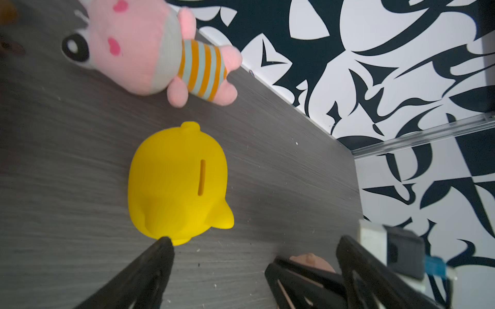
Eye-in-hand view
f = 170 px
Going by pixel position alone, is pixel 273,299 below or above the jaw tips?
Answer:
below
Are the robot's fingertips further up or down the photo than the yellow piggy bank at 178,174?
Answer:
down
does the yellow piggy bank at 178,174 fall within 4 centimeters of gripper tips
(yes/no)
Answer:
no
